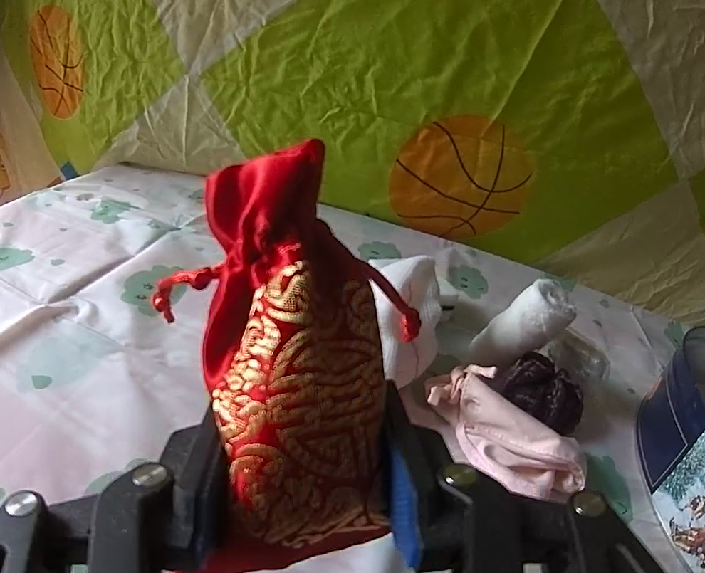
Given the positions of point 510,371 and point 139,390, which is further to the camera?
point 510,371

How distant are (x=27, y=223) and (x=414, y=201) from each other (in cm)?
40.5

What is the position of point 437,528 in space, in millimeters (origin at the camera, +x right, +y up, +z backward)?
(16, -44, -69)

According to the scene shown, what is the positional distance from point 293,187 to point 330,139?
13.94 inches

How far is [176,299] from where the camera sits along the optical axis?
0.293 metres

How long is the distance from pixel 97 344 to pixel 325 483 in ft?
0.689

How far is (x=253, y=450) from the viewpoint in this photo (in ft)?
0.274

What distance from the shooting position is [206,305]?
0.293 meters

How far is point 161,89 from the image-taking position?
1.467ft

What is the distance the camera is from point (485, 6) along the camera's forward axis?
341 millimetres

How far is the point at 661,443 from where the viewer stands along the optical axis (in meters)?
0.215

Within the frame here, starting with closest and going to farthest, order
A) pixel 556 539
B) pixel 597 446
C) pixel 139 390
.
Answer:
pixel 556 539 → pixel 139 390 → pixel 597 446

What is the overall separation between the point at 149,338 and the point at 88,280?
0.088m

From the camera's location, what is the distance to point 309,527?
8.0cm

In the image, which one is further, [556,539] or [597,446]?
[597,446]

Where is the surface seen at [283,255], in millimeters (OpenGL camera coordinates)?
(-17, 8, -105)

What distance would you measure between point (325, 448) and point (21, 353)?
22.3 cm

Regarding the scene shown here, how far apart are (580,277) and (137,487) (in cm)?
51.8

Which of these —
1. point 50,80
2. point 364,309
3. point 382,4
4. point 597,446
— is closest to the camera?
point 364,309

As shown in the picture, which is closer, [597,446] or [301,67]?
[597,446]

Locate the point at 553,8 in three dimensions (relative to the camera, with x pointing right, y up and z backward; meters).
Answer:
(0.203, 0.264, -0.325)

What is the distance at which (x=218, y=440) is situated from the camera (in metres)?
0.089

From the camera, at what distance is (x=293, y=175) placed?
11.4cm
